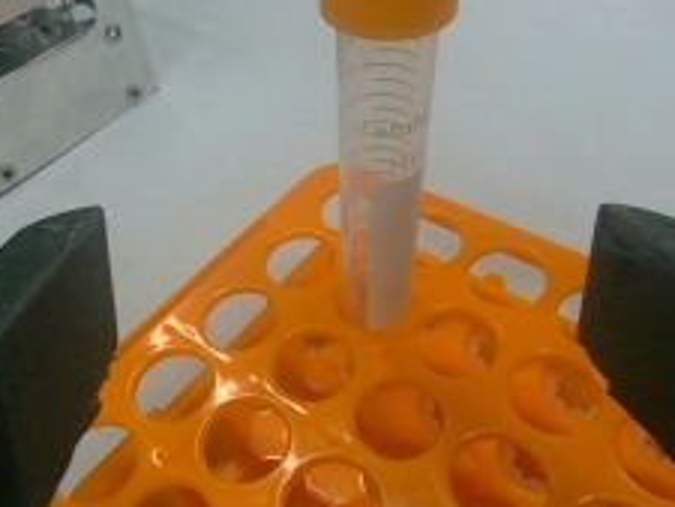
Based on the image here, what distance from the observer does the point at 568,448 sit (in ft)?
0.413

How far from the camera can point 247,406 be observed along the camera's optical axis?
0.139 m

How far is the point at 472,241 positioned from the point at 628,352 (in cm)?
7.8

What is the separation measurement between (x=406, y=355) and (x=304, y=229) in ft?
0.156

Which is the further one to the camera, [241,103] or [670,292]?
[241,103]

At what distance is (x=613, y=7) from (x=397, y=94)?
10.45 inches

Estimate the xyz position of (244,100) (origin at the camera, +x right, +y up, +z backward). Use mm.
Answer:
(-44, 72, -303)

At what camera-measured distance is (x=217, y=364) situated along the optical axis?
0.479ft

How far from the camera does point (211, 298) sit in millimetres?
159

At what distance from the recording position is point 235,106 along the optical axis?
30.0 cm

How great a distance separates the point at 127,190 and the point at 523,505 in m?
0.203

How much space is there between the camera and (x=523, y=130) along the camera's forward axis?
0.267 m

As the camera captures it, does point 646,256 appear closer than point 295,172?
Yes

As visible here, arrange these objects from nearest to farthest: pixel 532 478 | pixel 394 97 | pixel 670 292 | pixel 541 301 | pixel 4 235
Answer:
pixel 670 292
pixel 394 97
pixel 532 478
pixel 541 301
pixel 4 235

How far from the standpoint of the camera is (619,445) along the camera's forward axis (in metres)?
0.126

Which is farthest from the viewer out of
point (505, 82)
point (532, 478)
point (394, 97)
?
point (505, 82)

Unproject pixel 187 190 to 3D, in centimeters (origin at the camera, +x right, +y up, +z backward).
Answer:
(-6.1, 2.6, -26.3)

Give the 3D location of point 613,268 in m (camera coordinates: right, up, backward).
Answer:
(0.037, -0.002, -0.090)

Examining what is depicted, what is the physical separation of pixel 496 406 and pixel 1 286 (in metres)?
0.096

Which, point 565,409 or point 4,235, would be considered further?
point 4,235

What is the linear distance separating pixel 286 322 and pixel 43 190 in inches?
6.72

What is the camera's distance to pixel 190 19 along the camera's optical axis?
360 millimetres

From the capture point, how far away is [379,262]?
136 millimetres
